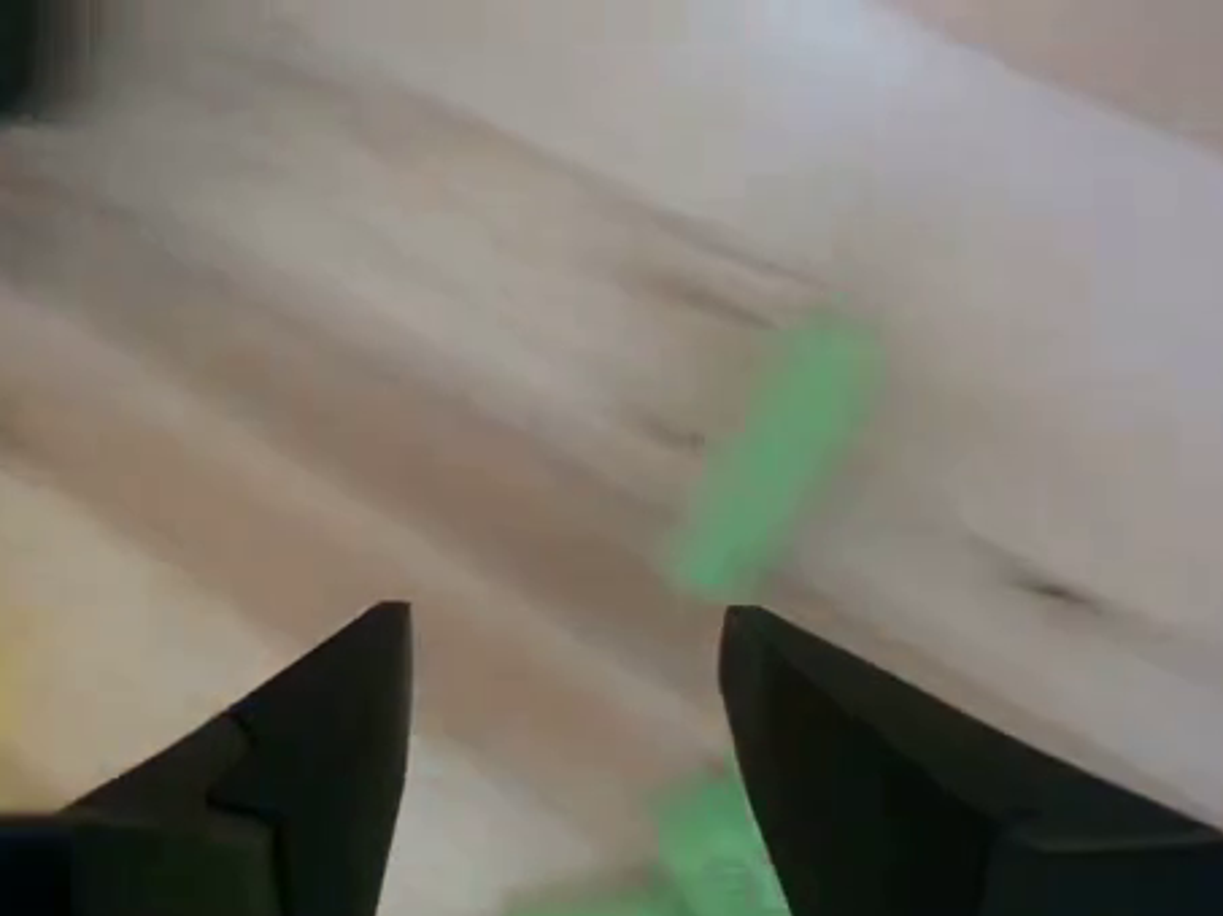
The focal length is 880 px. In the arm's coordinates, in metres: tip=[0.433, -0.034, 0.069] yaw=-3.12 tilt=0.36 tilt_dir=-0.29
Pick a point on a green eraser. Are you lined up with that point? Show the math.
Green eraser: at (770, 463)
Where the gripper would land: (666, 491)
Gap right in the picture ≈ 0.020 m
Gap up in the picture ≈ 0.008 m
Picture right, in the arm's axes = (cos(yaw), sin(yaw)) = (cos(-3.12), sin(-3.12)) = (-1.000, -0.022)
Picture up, in the arm's axes = (-sin(yaw), cos(yaw)) = (0.022, -1.000)
Move = gap right × picture right + gap up × picture up = 0.020 × (-1.000, -0.022) + 0.008 × (0.022, -1.000) = (-0.020, -0.008) m
Goal = tip + move = (0.433, -0.034) + (-0.020, -0.008) = (0.413, -0.042) m
Length of the move = √((-0.020)² + (-0.008)²) = 0.022 m
Lined up (within 0.02 m)? 0.022 ≥ 0.02, so no
